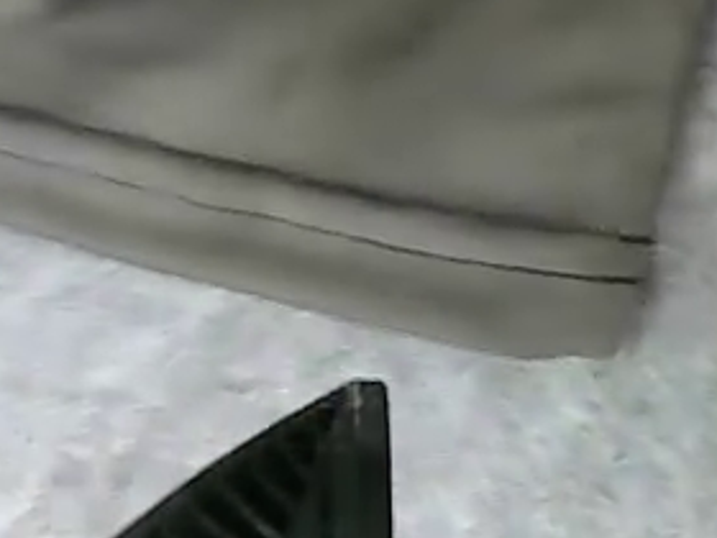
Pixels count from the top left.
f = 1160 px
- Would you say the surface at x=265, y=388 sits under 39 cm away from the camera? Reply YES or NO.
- YES
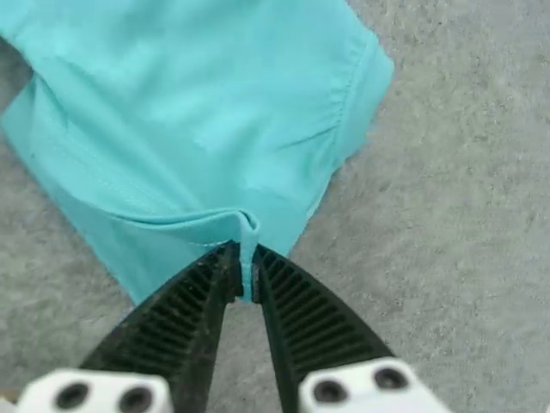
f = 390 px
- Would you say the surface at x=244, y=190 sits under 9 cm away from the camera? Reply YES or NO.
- NO
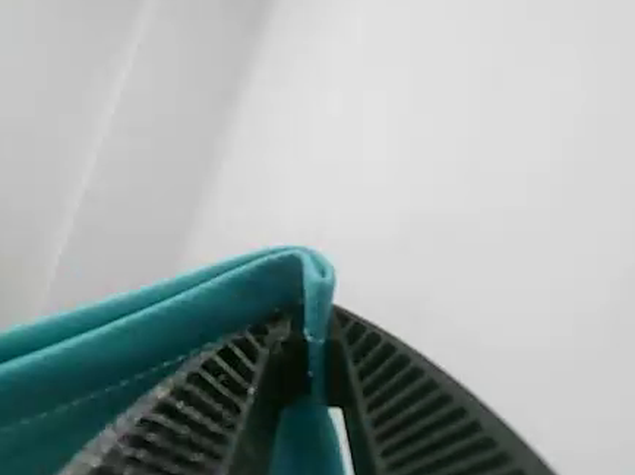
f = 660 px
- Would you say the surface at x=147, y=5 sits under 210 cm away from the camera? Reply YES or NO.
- YES
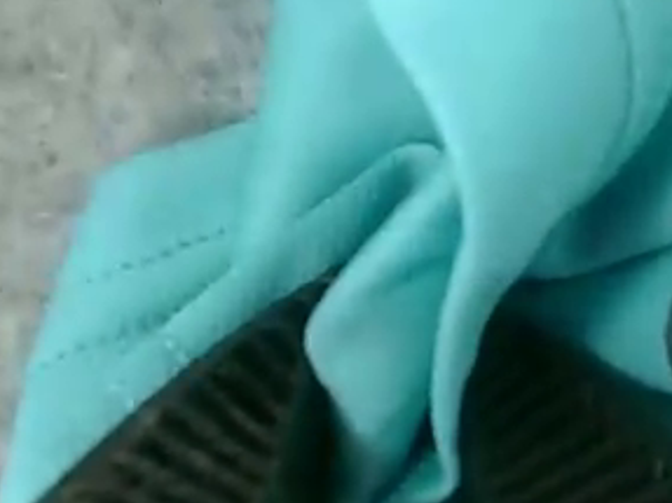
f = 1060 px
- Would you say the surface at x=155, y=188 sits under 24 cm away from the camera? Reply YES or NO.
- YES
